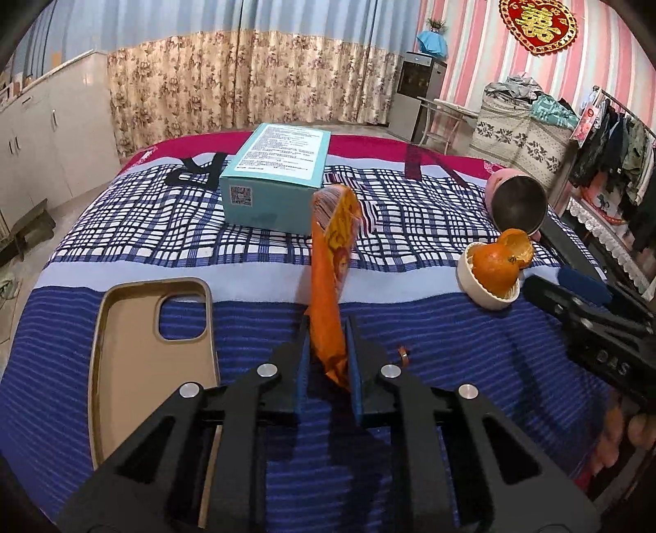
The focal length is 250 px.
Can you tell me which is farther away, the upright wrapper near column 330, row 279 or the point at column 187, row 203?
(A) the upright wrapper near column 330, row 279 (B) the point at column 187, row 203
Answer: (B)
Does the point at column 235, row 122 fall at a range of less than 400cm from the camera?
(A) No (B) Yes
Answer: (B)
In this image, which is closer: the point at column 221, row 106 or the point at column 162, row 149?
(A) the point at column 221, row 106 (B) the point at column 162, row 149
Answer: (B)
Find the real distance, not the image one, between the point at column 192, row 164 and the upright wrapper near column 330, row 279.
(A) 22.9cm (B) 5.4cm (C) 11.1cm (D) 2.6cm
Answer: (A)
How far is the point at column 343, row 102 from where the picture was taken?
(A) 224.2cm (B) 110.6cm
Answer: (A)
Please verify whether the lens is less than 40cm from the point at column 387, row 226.
(A) No (B) Yes
Answer: (B)
Roughly how far is the point at column 387, row 226 from the point at column 187, row 203 in the actual scene?
(A) 29.1cm (B) 10.3cm (C) 17.3cm (D) 48.8cm
Answer: (C)
Report the depth value at the point at column 192, row 164.
(A) 44.9cm (B) 23.7cm
Answer: (B)
